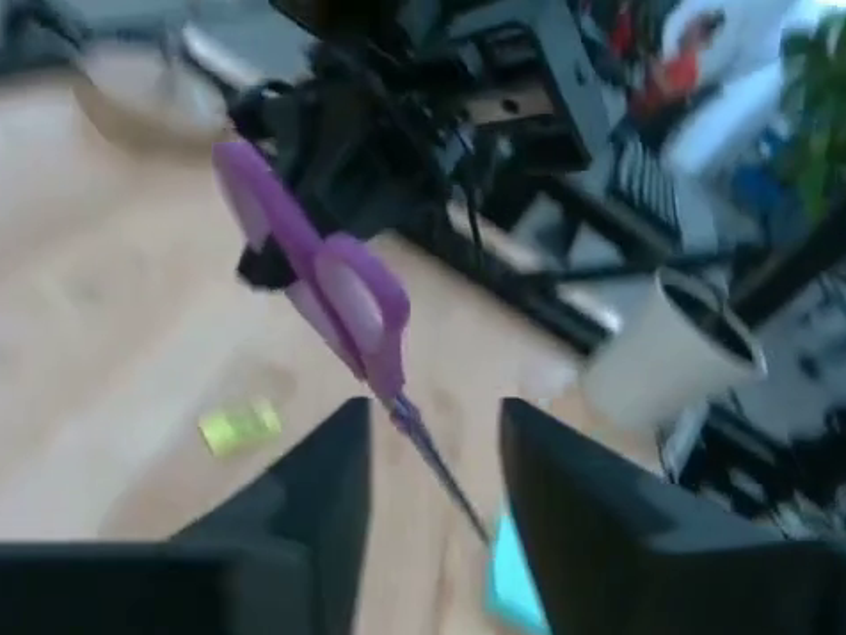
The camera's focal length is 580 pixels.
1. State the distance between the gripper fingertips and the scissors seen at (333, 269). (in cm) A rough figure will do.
7 centimetres.
